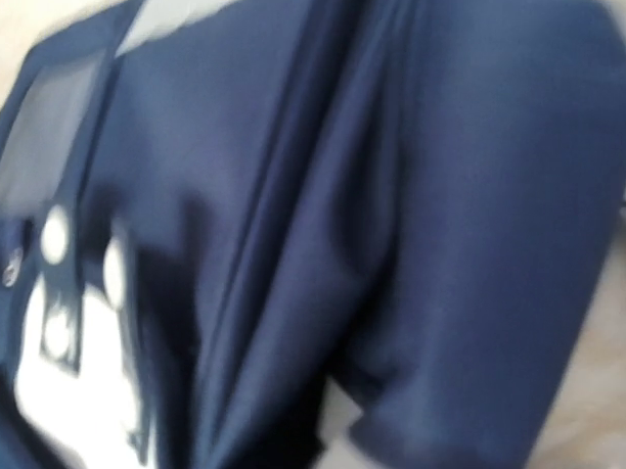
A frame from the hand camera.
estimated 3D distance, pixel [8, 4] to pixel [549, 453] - 59.3 centimeters
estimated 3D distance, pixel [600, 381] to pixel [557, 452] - 3.3 centimeters
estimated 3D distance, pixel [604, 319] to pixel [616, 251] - 3.0 centimeters
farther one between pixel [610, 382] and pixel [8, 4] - pixel [8, 4]
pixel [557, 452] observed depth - 18.5 centimeters
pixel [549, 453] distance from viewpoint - 18.6 centimeters
